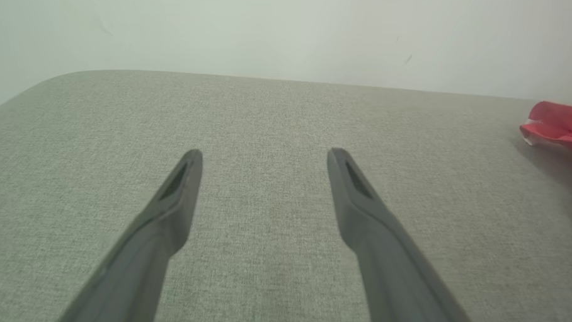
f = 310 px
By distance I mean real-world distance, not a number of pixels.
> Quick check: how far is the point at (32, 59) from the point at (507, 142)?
78.3 cm
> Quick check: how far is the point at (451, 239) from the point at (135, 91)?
35.8 cm
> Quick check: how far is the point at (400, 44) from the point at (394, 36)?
2.1 cm
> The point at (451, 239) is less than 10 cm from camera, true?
no
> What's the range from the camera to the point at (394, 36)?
56.9 cm
